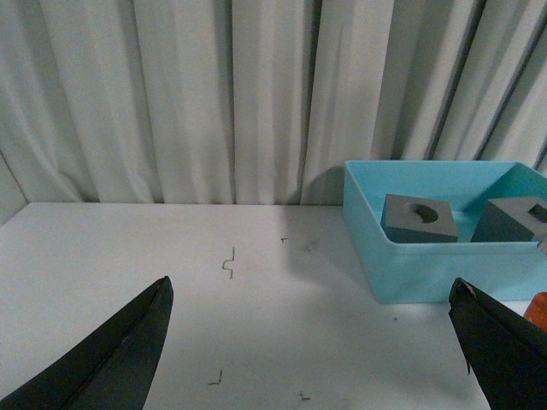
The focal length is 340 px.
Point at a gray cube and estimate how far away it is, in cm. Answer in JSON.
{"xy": [413, 219], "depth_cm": 45.5}
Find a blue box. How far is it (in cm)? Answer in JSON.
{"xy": [405, 272], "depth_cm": 39.8}
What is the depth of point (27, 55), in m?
0.496
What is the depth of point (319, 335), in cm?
39.6
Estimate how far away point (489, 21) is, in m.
0.468
